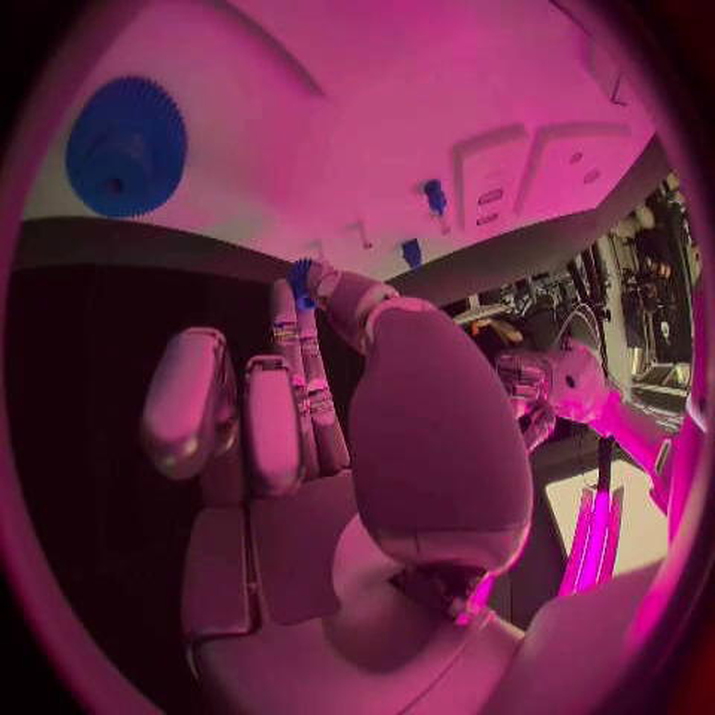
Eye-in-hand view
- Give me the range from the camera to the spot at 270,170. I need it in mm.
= 87
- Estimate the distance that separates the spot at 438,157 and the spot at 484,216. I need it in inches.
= 4
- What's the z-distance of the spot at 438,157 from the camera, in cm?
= 10
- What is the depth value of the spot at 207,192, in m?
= 0.08
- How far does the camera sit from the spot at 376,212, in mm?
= 146
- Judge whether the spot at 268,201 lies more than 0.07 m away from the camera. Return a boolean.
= True
